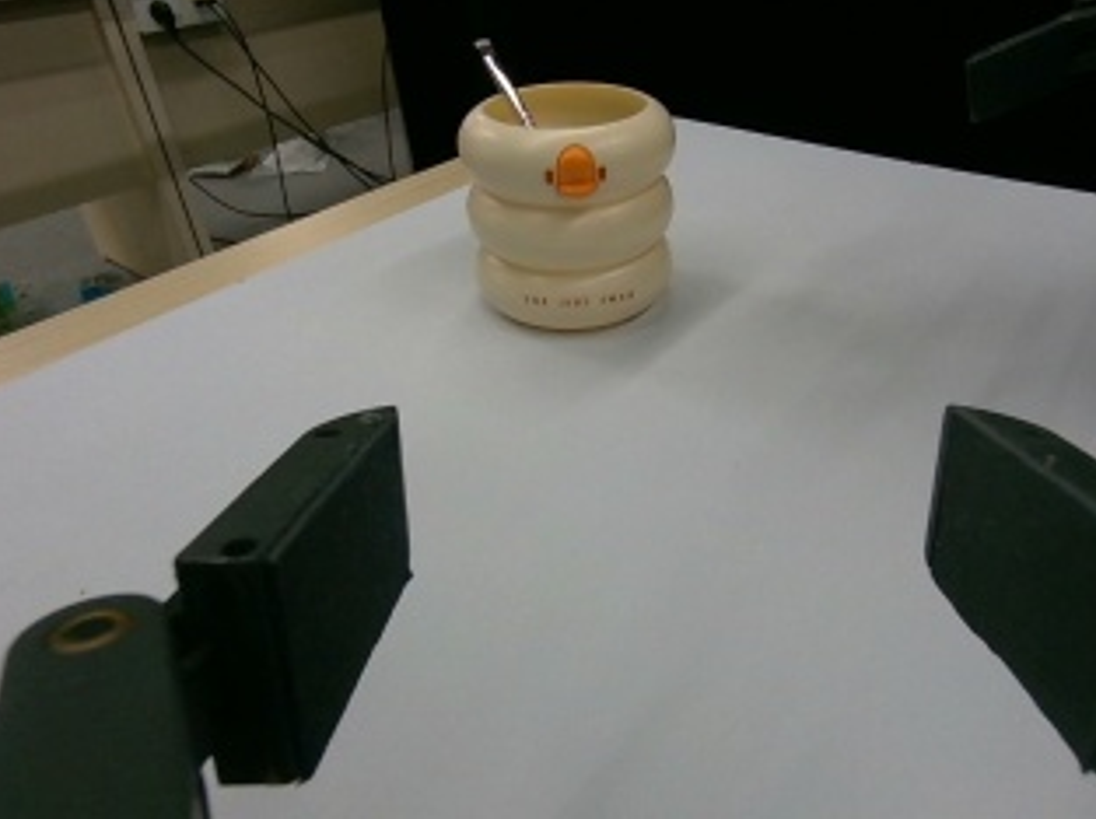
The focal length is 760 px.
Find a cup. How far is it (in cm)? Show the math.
Pixel: (569, 204)
Edge pixels: (467, 204), (670, 204)
Span in pixels = 670 - 467 = 203 px
Physical span ≈ 9.6 cm
Distance = focal length · physical span / span in pixels = 760 · 9.6 / 203 = 35.9 cm
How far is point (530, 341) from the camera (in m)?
0.374
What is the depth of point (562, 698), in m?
0.218
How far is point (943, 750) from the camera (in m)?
0.205
